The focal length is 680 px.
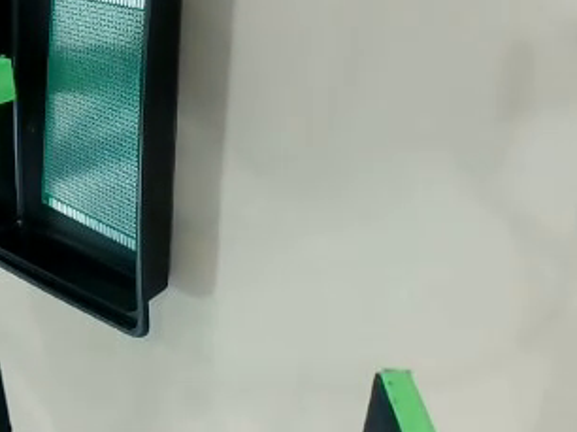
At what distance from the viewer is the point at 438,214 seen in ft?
0.785

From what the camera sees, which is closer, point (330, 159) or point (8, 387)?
point (330, 159)

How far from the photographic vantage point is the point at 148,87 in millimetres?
252

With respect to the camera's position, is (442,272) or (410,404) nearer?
(410,404)

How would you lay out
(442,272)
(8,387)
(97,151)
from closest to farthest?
(442,272) → (97,151) → (8,387)

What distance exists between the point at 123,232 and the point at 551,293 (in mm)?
199

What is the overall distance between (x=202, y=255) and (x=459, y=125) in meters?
0.132

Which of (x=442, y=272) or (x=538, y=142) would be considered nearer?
(x=538, y=142)

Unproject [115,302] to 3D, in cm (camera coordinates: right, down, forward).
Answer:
(-7.9, 4.0, 30.2)

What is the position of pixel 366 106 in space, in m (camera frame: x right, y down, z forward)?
(0.029, -0.039, 0.243)

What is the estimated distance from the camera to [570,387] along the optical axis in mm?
227

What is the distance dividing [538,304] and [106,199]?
205 mm

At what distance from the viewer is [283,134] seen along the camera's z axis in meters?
0.264

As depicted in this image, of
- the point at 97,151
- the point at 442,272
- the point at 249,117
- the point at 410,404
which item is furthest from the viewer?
the point at 97,151

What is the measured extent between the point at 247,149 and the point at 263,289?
0.198ft

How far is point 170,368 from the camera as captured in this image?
13.06 inches

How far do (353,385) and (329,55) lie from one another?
0.134 meters

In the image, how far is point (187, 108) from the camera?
28.5 centimetres

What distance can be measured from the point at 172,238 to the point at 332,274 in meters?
0.082

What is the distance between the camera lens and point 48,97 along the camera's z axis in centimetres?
32.7

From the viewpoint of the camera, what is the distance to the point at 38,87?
1.081ft

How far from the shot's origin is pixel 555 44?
0.202 metres

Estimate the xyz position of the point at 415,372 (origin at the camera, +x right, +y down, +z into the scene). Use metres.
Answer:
(0.051, 0.061, 0.259)
